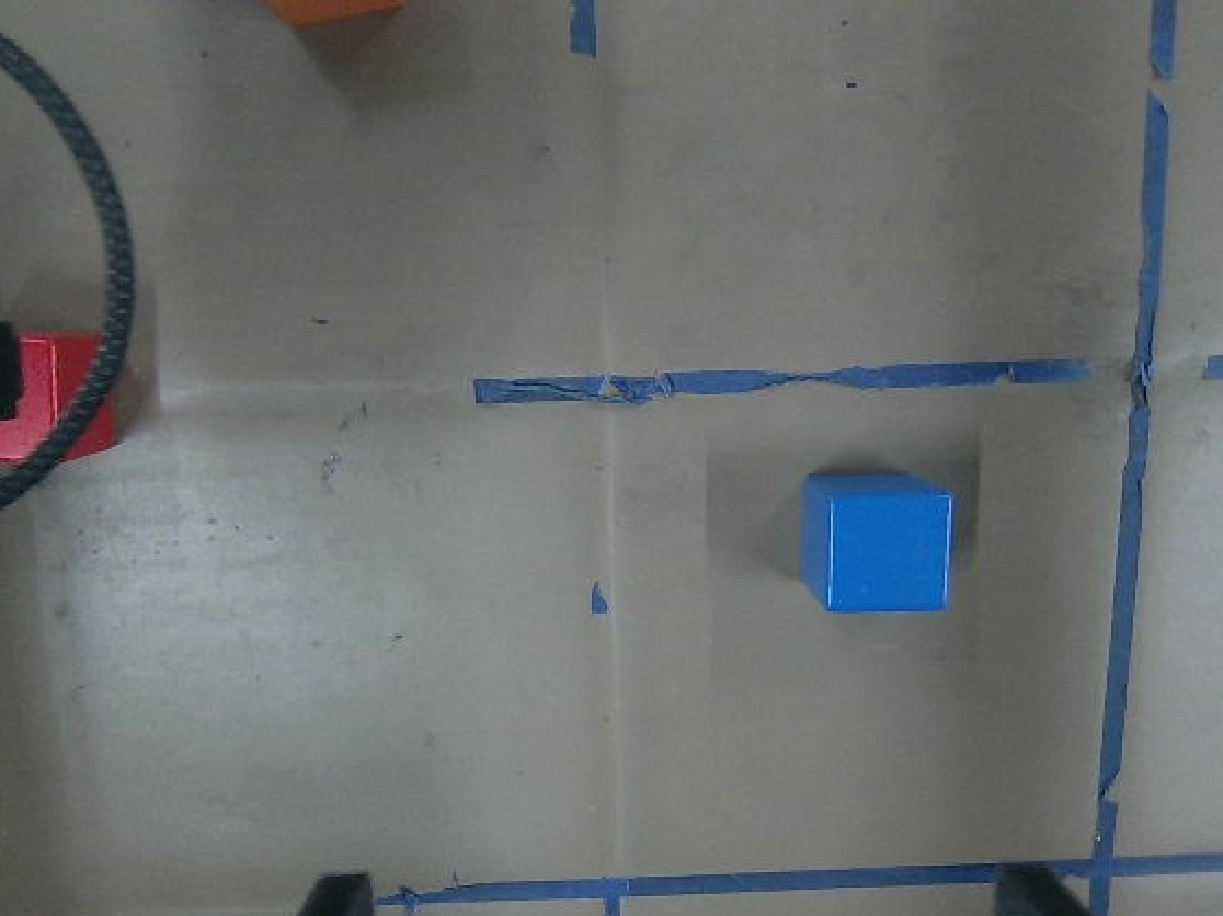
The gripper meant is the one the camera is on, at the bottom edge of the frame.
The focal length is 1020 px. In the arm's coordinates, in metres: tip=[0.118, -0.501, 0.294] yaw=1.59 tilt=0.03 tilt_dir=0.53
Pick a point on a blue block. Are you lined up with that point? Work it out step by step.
Blue block: at (877, 531)
Where the gripper would land: (620, 563)
Offset right in the picture ~ 0.100 m
Offset up in the picture ~ 0.019 m
Picture right, in the arm's axes = (cos(yaw), sin(yaw)) = (cos(1.59), sin(1.59)) = (-0.019, 1.000)
Picture up, in the arm's axes = (-sin(yaw), cos(yaw)) = (-1.000, -0.019)
Move = offset right * picture right + offset up * picture up = 0.100 * (-0.019, 1.000) + 0.019 * (-1.000, -0.019) = (-0.021, 0.100) m
New position = tip + move = (0.118, -0.501) + (-0.021, 0.100) = (0.097, -0.401) m
Distance to move = sqrt((-0.021)**2 + 0.100**2) = 0.102 m
Lined up (within 0.02 m)? 0.102 >= 0.02, so no
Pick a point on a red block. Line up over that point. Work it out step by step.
Red block: at (55, 356)
Where the gripper would land: (620, 563)
Offset right in the picture ~ -0.214 m
Offset up in the picture ~ 0.096 m
Picture right, in the arm's axes = (cos(yaw), sin(yaw)) = (cos(1.59), sin(1.59)) = (-0.019, 1.000)
Picture up, in the arm's axes = (-sin(yaw), cos(yaw)) = (-1.000, -0.019)
Move = offset right * picture right + offset up * picture up = -0.214 * (-0.019, 1.000) + 0.096 * (-1.000, -0.019) = (-0.092, -0.216) m
New position = tip + move = (0.118, -0.501) + (-0.092, -0.216) = (0.026, -0.717) m
Distance to move = sqrt((-0.092)**2 + (-0.216)**2) = 0.235 m
Lined up already (within 0.02 m)? 0.235 >= 0.02, so no
